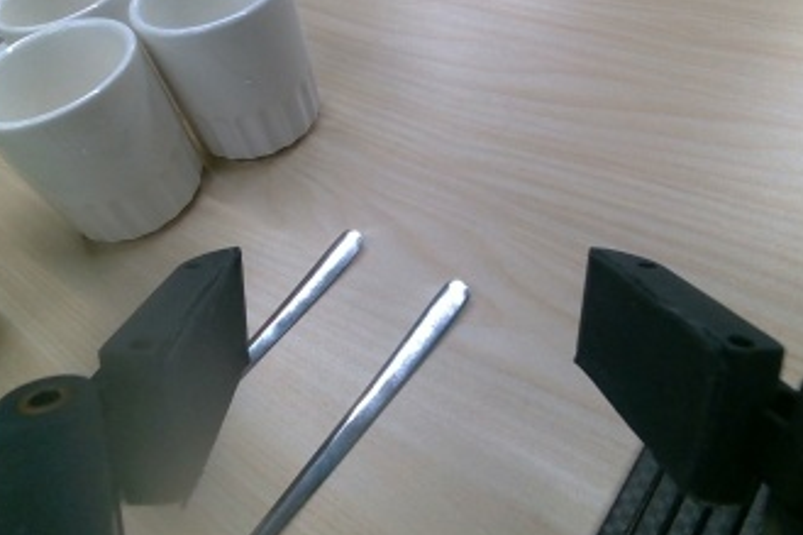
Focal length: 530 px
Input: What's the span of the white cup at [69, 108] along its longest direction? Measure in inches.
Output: 3.3
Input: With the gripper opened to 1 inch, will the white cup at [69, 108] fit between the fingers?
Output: no
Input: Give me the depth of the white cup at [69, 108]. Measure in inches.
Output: 6.7
